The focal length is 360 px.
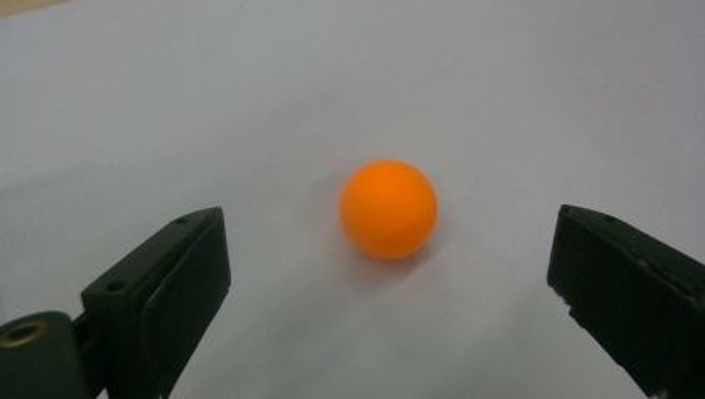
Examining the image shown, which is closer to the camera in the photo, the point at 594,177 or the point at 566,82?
the point at 594,177

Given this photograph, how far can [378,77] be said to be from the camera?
0.217m

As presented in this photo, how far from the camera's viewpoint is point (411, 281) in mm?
156

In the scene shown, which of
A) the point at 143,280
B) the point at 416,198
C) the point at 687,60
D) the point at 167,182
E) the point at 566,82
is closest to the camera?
the point at 143,280

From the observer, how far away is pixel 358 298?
15.0 cm

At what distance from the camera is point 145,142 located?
178 mm

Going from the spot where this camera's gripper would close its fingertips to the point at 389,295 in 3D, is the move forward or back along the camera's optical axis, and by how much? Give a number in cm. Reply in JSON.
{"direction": "forward", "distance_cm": 3.9}

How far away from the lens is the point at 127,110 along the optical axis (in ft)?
0.611

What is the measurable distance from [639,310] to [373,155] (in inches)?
5.50

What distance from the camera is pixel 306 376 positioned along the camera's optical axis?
0.440 feet

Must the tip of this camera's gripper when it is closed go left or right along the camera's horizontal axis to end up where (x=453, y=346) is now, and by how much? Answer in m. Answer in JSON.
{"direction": "right", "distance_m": 0.031}

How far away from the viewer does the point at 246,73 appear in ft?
0.680

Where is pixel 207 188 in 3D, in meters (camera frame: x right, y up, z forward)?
(-0.068, 0.005, 0.169)

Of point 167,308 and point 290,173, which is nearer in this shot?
point 167,308

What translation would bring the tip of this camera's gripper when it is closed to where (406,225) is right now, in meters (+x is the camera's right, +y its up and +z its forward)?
(0.010, -0.002, 0.021)

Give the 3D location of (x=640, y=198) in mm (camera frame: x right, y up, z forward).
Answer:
(154, 1, 191)

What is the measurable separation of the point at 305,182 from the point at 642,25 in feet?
0.954

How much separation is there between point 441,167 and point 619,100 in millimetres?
139

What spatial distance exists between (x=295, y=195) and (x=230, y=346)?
7.0 cm

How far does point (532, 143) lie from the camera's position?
0.203 meters

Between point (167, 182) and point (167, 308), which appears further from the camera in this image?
point (167, 182)

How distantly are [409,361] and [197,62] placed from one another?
19.4cm

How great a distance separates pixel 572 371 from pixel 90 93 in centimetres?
26.3

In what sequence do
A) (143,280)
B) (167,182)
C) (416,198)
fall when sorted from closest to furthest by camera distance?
(143,280) < (416,198) < (167,182)

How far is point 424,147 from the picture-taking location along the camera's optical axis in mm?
194

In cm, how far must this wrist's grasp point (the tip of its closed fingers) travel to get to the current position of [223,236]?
4.8

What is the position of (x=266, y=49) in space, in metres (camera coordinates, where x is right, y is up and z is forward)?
(-0.052, 0.092, 0.219)
